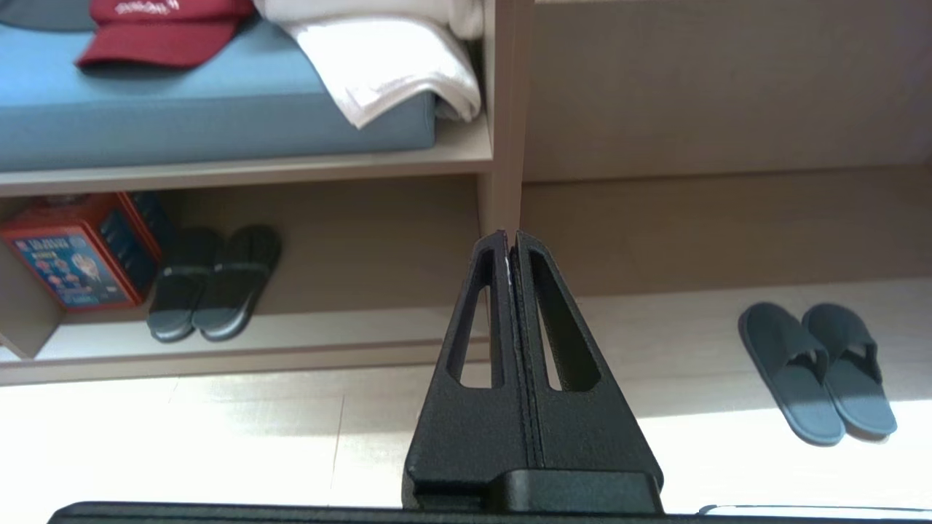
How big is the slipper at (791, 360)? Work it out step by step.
Real span ~ 26.1 cm
Edge pixels: (760, 303), (837, 441)
Span in the image = sqrt((837 - 760)**2 + (441 - 303)**2) = 158 px
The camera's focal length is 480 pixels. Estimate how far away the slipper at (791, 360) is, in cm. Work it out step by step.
Distance from the camera = focal length * real span / span in the image = 480 * 26.1 / 158 = 79.3 cm
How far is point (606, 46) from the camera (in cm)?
99.0
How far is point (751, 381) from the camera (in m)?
0.820
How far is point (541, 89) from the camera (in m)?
1.052
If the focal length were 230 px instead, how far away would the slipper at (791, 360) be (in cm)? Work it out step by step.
Distance from the camera = focal length * real span / span in the image = 230 * 26.1 / 158 = 38.0 cm
